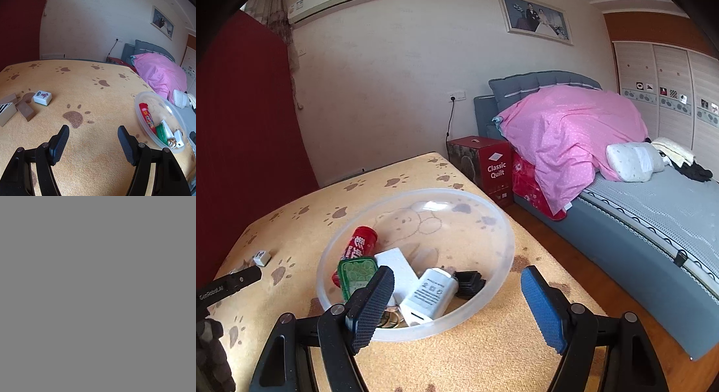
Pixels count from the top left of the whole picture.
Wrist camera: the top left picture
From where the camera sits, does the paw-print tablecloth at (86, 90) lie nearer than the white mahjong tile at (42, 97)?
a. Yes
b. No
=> b. No
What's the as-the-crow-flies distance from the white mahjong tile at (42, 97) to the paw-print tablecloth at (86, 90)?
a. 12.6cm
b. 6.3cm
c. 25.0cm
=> a. 12.6cm
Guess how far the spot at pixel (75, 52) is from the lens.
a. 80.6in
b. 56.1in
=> b. 56.1in
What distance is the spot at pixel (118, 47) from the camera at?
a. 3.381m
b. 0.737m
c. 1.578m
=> c. 1.578m
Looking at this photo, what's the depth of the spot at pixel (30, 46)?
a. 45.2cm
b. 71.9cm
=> b. 71.9cm
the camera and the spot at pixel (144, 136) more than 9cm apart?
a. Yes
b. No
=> a. Yes
